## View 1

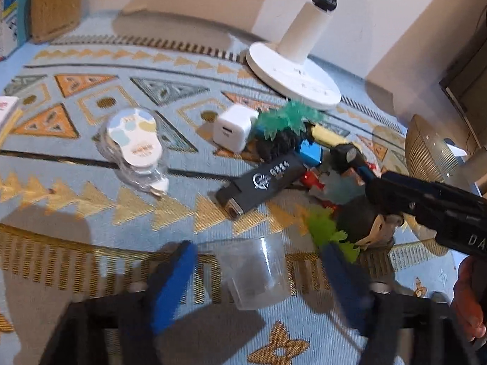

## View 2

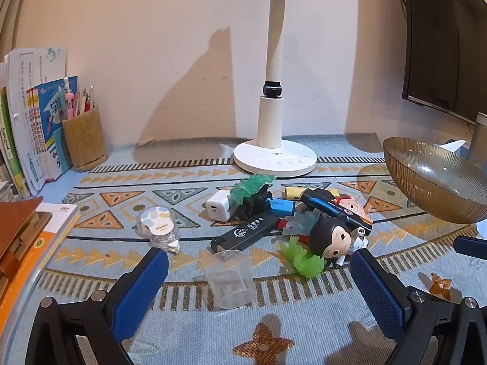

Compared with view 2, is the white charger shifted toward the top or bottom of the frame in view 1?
top
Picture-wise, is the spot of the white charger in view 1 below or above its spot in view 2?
above
